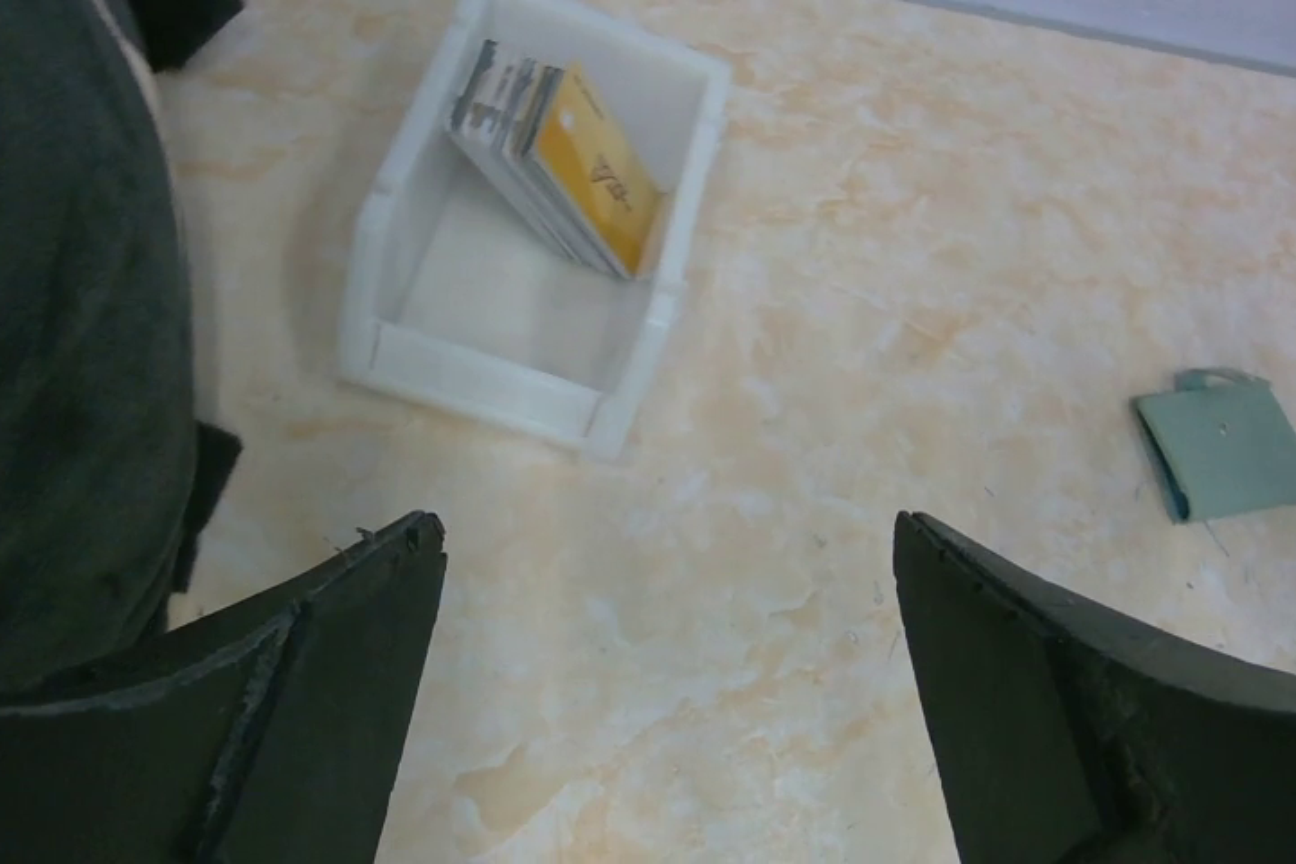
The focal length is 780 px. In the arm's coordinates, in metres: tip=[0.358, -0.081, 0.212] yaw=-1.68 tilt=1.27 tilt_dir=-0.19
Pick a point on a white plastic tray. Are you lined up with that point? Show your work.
White plastic tray: at (468, 386)
Going straight down, the gripper lands at: (550, 653)
Error right in the image ≈ -0.043 m
Error up in the image ≈ 0.097 m
Image right, in the arm's axes = (cos(yaw), sin(yaw)) = (cos(-1.68), sin(-1.68)) = (-0.109, -0.994)
Image up, in the arm's axes = (-sin(yaw), cos(yaw)) = (0.994, -0.109)
Move = error right × image right + error up × image up = -0.043 × (-0.109, -0.994) + 0.097 × (0.994, -0.109) = (0.101, 0.032) m
New position = tip + move = (0.358, -0.081) + (0.101, 0.032) = (0.459, -0.049) m
Distance to move = √(0.101² + 0.032²) = 0.106 m
Lined up (within 0.02 m)? 0.106 ≥ 0.02, so no
